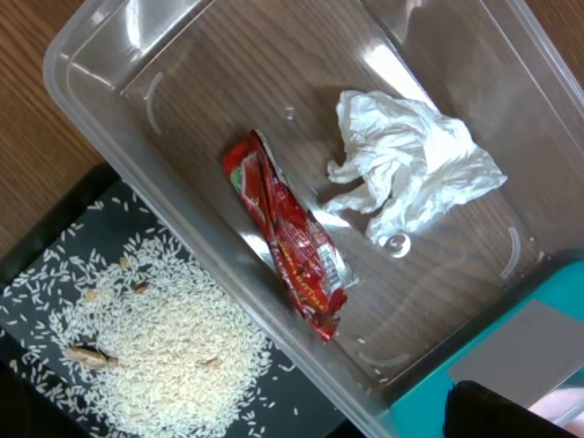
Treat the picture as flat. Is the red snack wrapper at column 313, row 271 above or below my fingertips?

above

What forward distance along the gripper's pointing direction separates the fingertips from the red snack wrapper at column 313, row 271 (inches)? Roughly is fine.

7 inches

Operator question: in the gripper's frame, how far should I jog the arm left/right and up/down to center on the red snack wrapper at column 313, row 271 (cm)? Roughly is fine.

5 centimeters right / 7 centimeters down

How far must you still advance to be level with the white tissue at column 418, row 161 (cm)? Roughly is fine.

17 centimeters

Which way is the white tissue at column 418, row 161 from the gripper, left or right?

right

